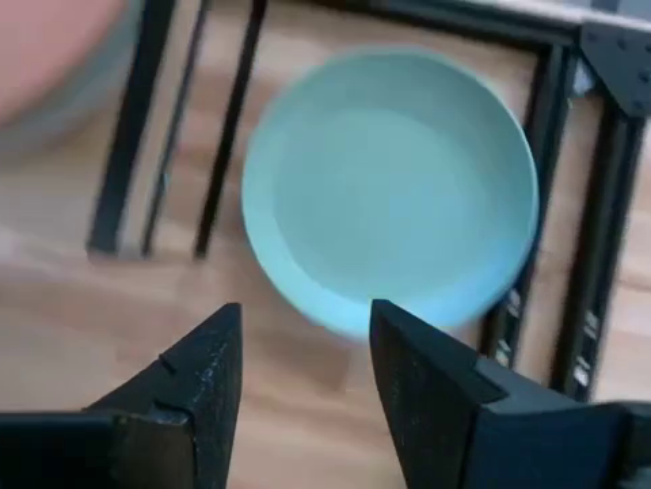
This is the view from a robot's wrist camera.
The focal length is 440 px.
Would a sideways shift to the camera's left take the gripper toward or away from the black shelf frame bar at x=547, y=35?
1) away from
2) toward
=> 1) away from
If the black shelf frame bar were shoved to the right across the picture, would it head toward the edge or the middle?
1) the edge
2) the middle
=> 1) the edge
